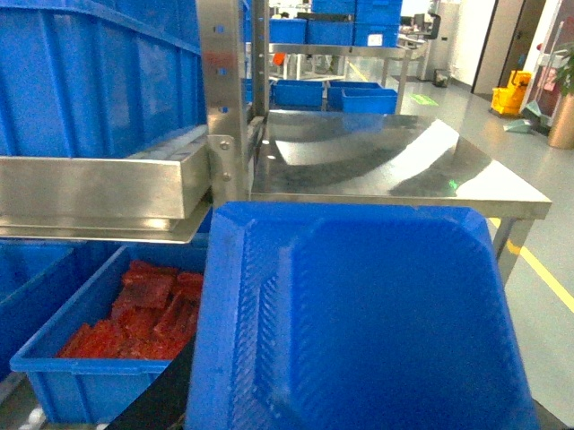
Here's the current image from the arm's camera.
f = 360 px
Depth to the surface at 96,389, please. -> 66.5 centimeters
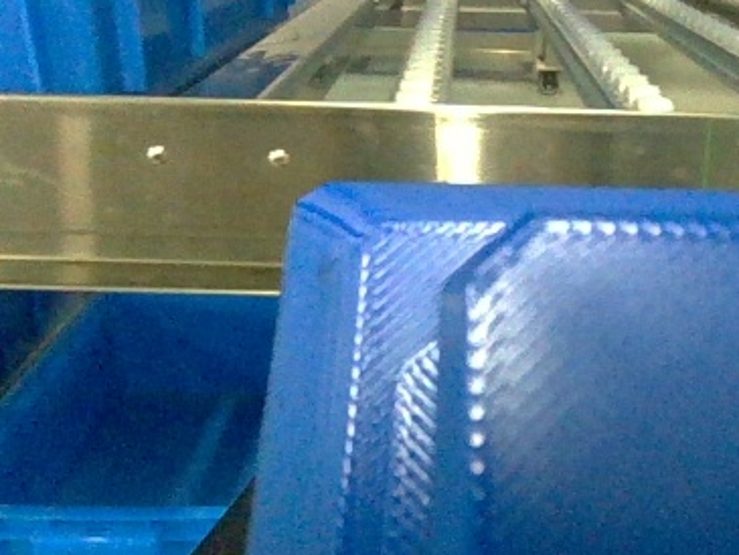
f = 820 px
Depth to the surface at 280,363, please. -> 7.1 centimeters
